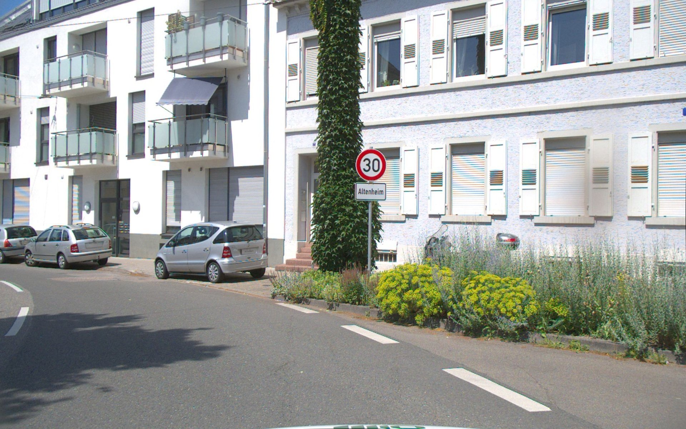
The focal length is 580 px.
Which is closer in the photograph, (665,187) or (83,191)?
(665,187)

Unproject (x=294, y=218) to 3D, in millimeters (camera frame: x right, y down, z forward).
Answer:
(-1780, 246, 18864)

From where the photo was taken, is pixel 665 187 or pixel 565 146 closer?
pixel 665 187

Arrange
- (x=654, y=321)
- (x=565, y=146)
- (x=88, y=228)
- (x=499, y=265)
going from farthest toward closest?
(x=88, y=228) > (x=565, y=146) > (x=499, y=265) > (x=654, y=321)

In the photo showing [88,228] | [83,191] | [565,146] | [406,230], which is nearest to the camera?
[565,146]

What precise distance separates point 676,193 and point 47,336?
13019 millimetres

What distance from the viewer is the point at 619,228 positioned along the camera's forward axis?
45.3ft

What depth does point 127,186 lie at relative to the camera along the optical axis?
26.4 metres

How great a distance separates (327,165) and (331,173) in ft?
0.62

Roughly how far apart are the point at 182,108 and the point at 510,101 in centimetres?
1299

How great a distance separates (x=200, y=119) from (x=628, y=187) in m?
16.1

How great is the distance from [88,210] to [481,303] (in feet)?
69.6

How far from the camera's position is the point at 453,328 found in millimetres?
8634

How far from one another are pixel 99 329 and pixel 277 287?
4635 millimetres

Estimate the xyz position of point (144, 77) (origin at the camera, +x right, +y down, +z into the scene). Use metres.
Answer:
(-8.13, -5.07, 23.02)

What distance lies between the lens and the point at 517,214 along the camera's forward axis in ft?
49.4

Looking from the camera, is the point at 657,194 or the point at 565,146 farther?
the point at 565,146

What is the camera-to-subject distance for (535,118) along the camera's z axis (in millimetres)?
14856

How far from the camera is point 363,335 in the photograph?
7.93 metres

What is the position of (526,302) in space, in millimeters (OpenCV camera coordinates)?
(2550, 1250, 8290)

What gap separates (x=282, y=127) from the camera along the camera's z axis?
62.8ft

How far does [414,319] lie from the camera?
30.0 feet

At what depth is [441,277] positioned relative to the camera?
28.2 ft
